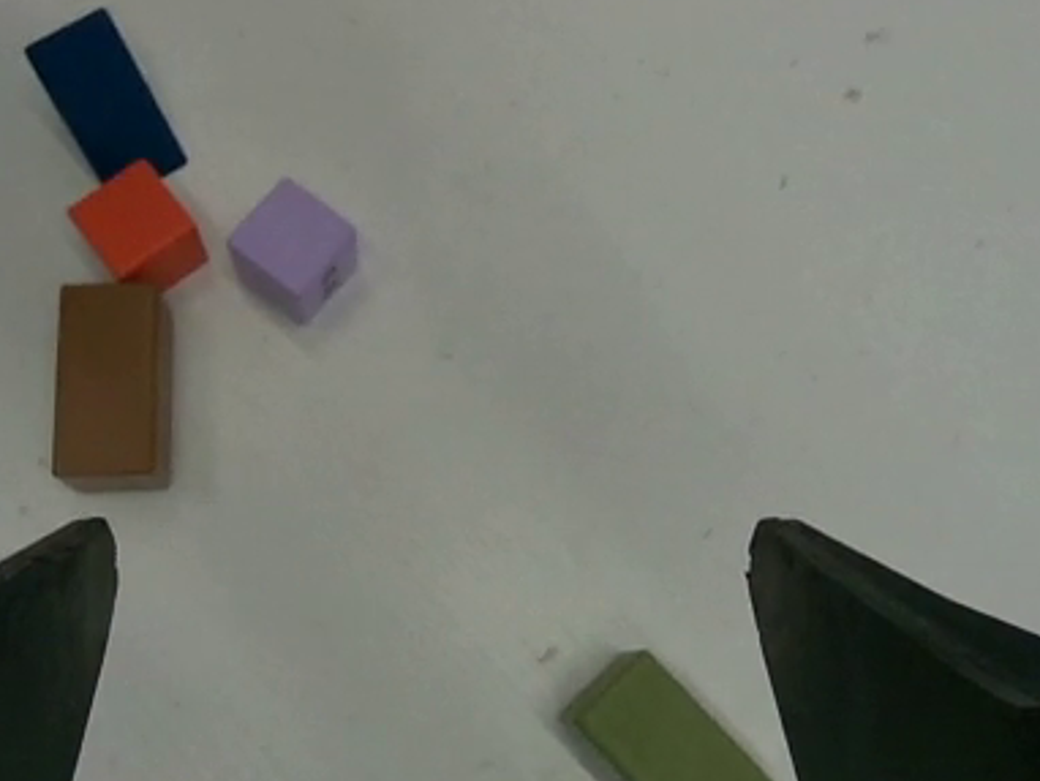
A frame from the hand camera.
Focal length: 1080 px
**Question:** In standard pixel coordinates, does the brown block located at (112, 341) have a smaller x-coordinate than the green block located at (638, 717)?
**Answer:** yes

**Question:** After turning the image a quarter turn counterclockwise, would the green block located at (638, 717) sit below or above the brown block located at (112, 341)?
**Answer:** above

